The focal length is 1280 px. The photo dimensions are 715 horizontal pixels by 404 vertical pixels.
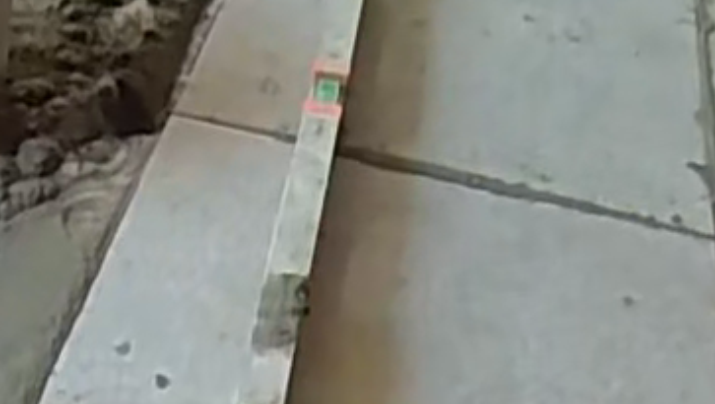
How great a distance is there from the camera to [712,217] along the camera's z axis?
0.932 meters

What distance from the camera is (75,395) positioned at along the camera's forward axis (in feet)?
2.343

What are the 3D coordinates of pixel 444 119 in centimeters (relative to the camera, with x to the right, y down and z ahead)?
(6.6, -6.3, 97.4)

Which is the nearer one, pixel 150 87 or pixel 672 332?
pixel 672 332

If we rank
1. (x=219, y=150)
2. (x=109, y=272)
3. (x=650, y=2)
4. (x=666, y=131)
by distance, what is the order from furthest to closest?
(x=650, y=2) → (x=666, y=131) → (x=219, y=150) → (x=109, y=272)

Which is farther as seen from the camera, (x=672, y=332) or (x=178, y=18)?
(x=178, y=18)

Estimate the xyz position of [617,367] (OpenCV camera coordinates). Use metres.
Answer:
(0.162, 0.103, 0.805)

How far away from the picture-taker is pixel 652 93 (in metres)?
1.040

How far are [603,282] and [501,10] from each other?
324 mm

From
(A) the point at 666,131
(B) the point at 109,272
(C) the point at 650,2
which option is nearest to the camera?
(B) the point at 109,272

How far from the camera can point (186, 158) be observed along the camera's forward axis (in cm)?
88.7

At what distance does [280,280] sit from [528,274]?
20.7 centimetres

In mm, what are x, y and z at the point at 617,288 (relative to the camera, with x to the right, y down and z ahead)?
(173, 58, 859)

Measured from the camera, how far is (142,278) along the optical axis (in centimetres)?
79.0

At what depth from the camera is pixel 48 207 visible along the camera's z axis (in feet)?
2.730

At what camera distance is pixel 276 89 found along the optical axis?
3.166 feet

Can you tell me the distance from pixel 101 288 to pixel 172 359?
71 millimetres

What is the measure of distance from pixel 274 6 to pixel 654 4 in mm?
345

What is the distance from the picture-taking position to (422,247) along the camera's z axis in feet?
2.813

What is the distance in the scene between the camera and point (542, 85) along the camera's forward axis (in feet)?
3.344

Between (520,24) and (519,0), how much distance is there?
0.129ft

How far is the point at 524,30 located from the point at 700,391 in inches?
15.29
